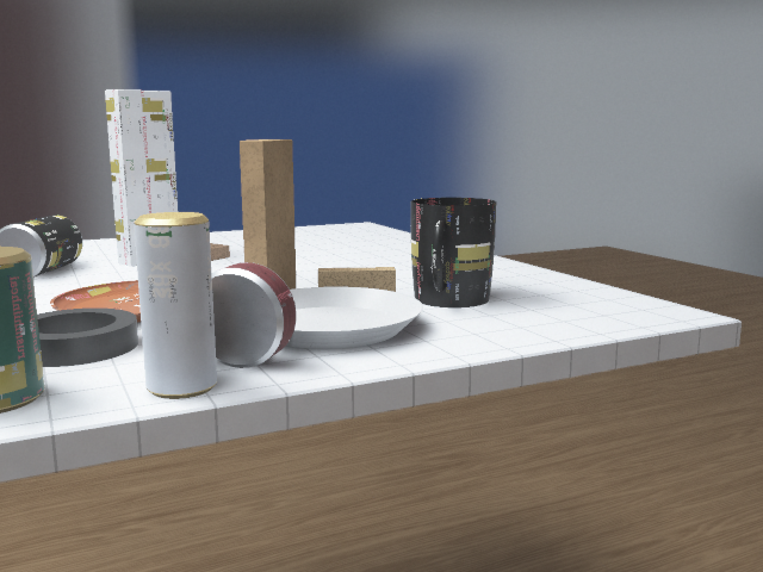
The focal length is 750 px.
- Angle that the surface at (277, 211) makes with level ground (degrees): 90
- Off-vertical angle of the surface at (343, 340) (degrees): 46
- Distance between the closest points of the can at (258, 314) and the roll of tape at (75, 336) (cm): 7
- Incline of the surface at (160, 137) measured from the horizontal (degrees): 90
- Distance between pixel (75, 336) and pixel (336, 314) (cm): 26
